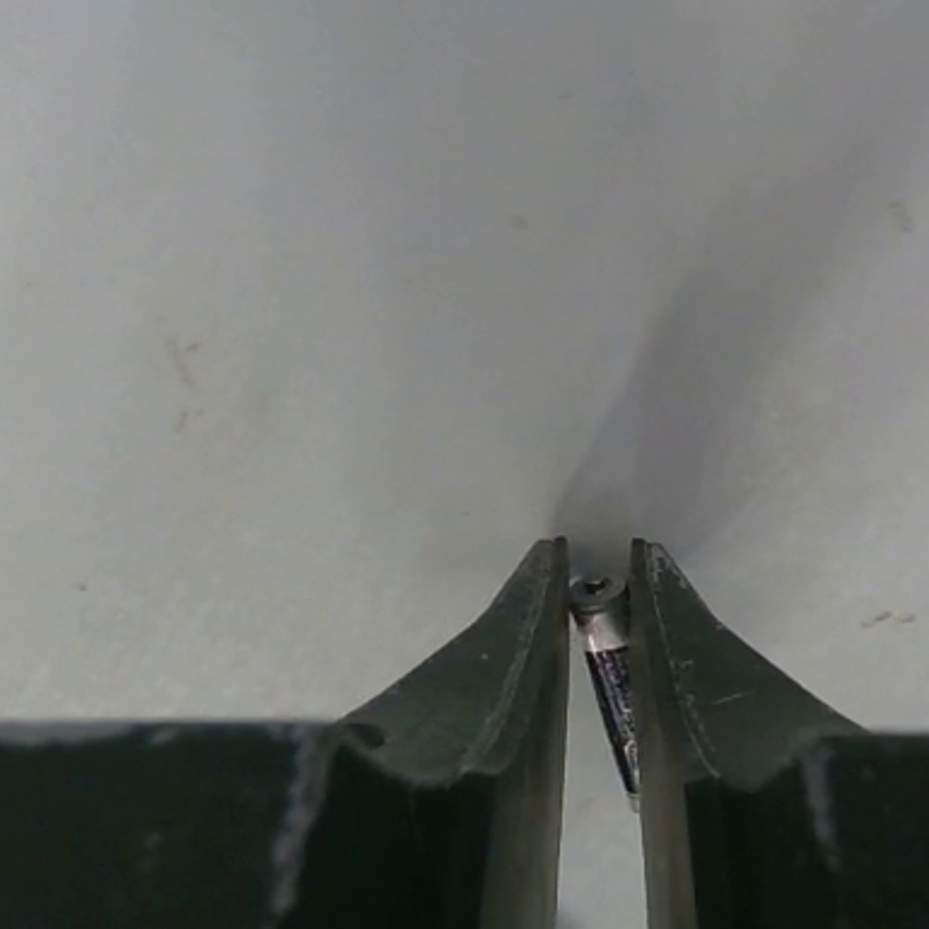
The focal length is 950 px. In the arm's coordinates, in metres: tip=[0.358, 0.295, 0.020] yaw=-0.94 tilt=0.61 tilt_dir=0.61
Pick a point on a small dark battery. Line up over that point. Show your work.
Small dark battery: at (599, 597)
Spot straight below the gripper: (599, 551)
Offset right in the image ≈ 0.000 m
Offset up in the image ≈ -0.006 m
Image right, in the arm's axes = (cos(yaw), sin(yaw)) = (cos(-0.94), sin(-0.94)) = (0.590, -0.808)
Image up, in the arm's axes = (-sin(yaw), cos(yaw)) = (0.808, 0.590)
Move = offset right × image right + offset up × image up = 0.000 × (0.590, -0.808) + (-0.006) × (0.808, 0.590) = (-0.005, -0.004) m
Target = tip + move = (0.358, 0.295) + (-0.005, -0.004) = (0.353, 0.291) m
Length of the move = √((-0.005)² + (-0.004)²) = 0.006 m
Lined up before the move (within 0.02 m)? 0.006 < 0.02, so yes
